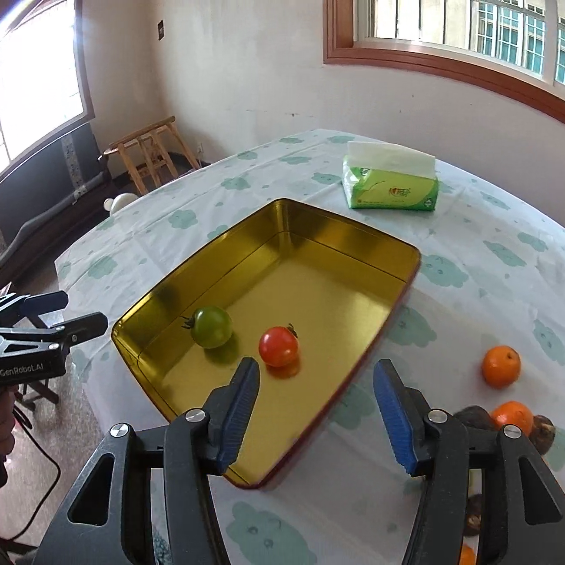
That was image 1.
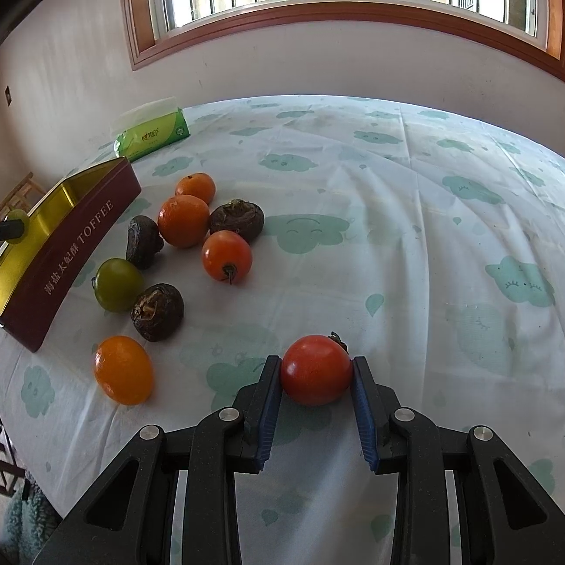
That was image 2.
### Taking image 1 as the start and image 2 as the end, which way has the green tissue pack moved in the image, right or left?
Left

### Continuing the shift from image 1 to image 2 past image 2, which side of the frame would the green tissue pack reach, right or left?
Left

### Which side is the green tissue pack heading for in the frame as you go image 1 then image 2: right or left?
Left

